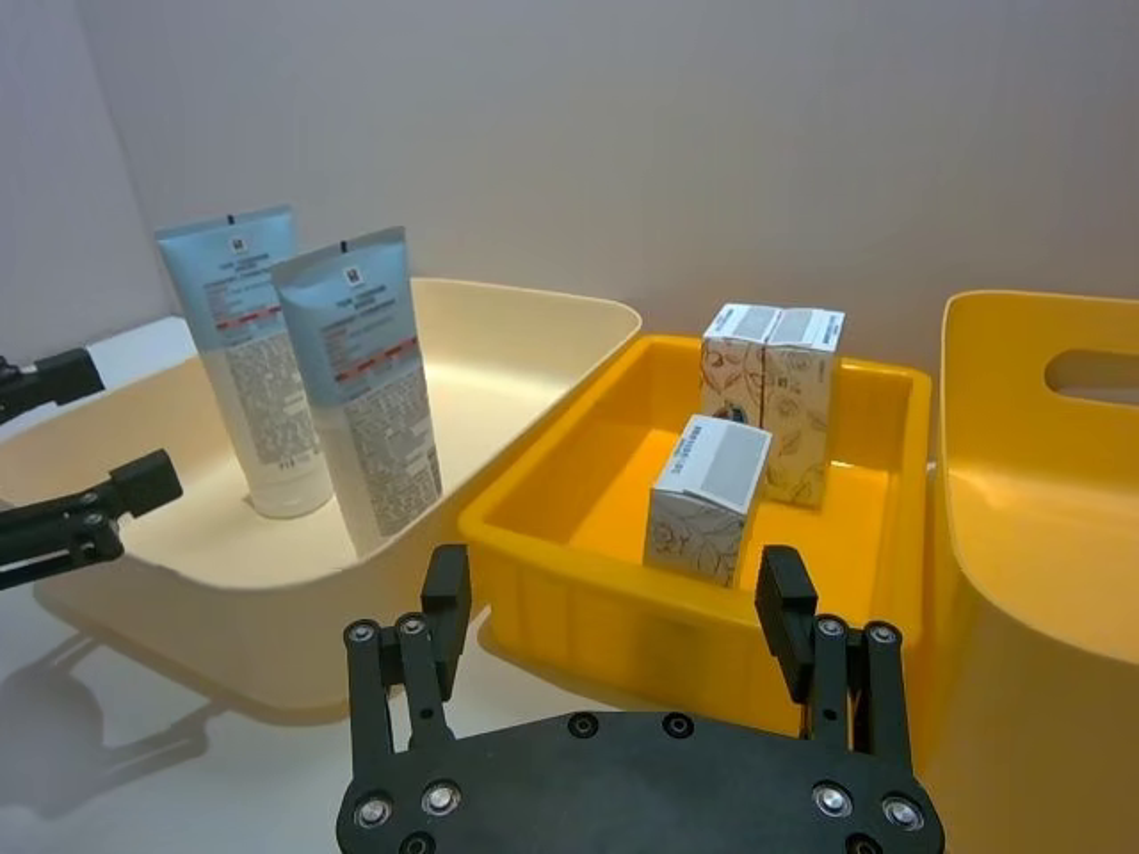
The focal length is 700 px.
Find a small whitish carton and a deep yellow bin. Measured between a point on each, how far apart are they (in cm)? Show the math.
Small whitish carton: pixel (705, 488), depth ~ 25.2 cm
Deep yellow bin: pixel (595, 614), depth ~ 27.7 cm
Offset across the image ~ 6.5 cm
Depth offset = 27.7 - 25.2 = 2.5 cm
Straight-line distance = sqrt(offset across the image**2 + depth offset**2) = sqrt(6.5**2 + 2.5**2) = 7.0 cm
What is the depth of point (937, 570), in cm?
22.7
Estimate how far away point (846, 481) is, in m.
0.432
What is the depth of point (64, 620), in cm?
35.1
